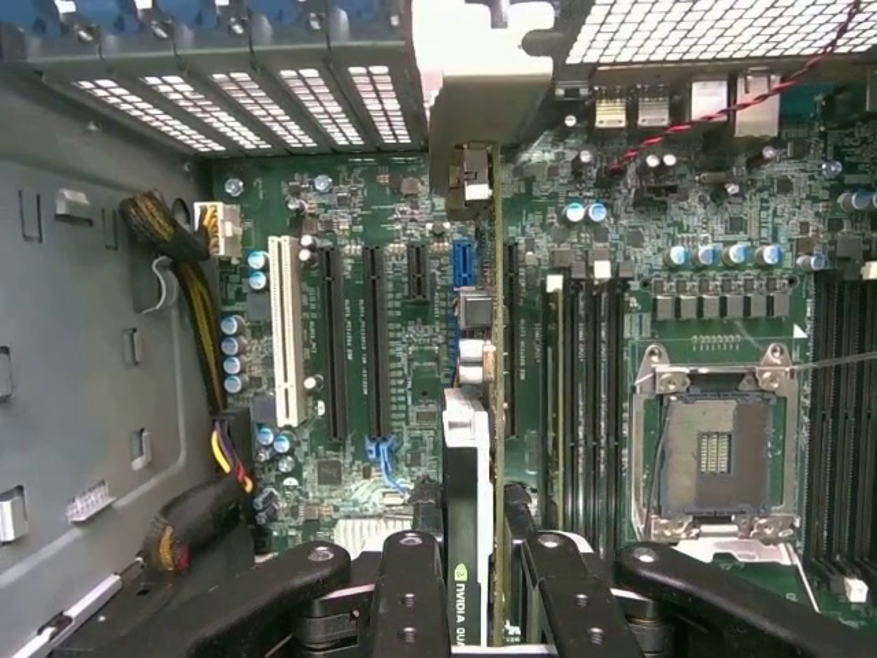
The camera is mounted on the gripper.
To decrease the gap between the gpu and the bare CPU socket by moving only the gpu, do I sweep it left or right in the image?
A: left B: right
B

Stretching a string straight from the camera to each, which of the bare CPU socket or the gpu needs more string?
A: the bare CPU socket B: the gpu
A

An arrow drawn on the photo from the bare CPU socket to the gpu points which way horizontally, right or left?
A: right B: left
B

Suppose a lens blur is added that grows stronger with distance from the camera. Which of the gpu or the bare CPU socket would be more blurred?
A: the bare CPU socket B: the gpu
A

